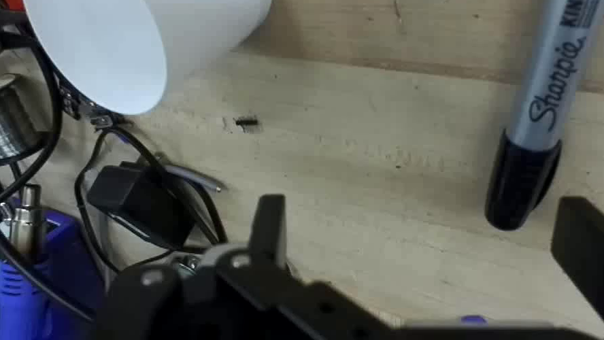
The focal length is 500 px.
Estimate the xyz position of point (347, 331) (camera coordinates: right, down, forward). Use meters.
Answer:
(0.008, 0.028, 0.086)

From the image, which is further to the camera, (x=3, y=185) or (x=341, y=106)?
(x=3, y=185)

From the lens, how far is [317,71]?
0.846 feet

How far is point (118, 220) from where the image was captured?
0.363m

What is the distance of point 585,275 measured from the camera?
5.40 inches

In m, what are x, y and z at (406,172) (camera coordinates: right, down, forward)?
(0.057, 0.001, 0.268)

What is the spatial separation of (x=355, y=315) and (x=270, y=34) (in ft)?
0.644

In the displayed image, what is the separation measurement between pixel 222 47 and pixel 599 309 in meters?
0.177

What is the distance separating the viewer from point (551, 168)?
0.216 meters

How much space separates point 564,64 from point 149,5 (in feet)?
0.495

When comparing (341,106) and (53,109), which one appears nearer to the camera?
(341,106)

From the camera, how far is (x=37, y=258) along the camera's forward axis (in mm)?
417

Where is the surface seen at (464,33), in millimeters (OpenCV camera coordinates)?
(69, -58, 209)

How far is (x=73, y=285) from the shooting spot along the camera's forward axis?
1.671ft

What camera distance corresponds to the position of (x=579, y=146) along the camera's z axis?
0.699 ft

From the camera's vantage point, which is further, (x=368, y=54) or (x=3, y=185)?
(x=3, y=185)

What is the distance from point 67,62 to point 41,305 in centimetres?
27.9

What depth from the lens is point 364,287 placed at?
344 millimetres

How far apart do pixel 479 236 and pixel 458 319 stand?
0.076m

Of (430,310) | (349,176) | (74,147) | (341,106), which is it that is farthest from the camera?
(74,147)

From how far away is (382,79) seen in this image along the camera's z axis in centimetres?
24.2

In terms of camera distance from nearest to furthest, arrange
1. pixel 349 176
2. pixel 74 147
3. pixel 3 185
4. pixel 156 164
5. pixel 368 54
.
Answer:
pixel 368 54, pixel 349 176, pixel 156 164, pixel 74 147, pixel 3 185

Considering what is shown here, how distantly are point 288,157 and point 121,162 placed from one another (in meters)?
0.134
